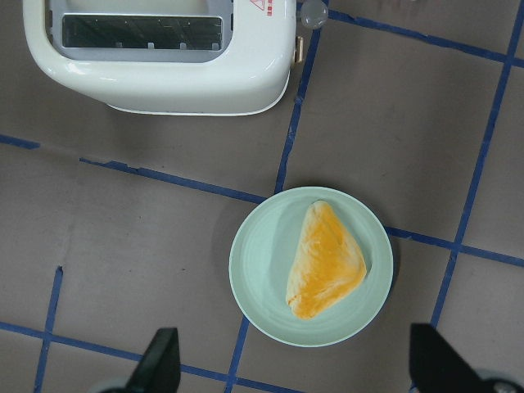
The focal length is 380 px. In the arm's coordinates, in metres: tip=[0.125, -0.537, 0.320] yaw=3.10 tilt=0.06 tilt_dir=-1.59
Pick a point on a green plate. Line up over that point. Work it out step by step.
Green plate: at (266, 239)
Where the gripper would land: (275, 235)
Gap right in the image ≈ -0.011 m
Gap up in the image ≈ -0.005 m
Image right, in the arm's axes = (cos(yaw), sin(yaw)) = (cos(3.10), sin(3.10)) = (-0.999, 0.042)
Image up, in the arm's axes = (-sin(yaw), cos(yaw)) = (-0.042, -0.999)
Move = gap right × image right + gap up × image up = -0.011 × (-0.999, 0.042) + (-0.005) × (-0.042, -0.999) = (0.011, 0.005) m
Target = tip + move = (0.125, -0.537) + (0.011, 0.005) = (0.136, -0.532) m
Length of the move = √(0.011² + 0.005²) = 0.012 m
Lined up already (within 0.02 m)? 0.012 < 0.02, so yes
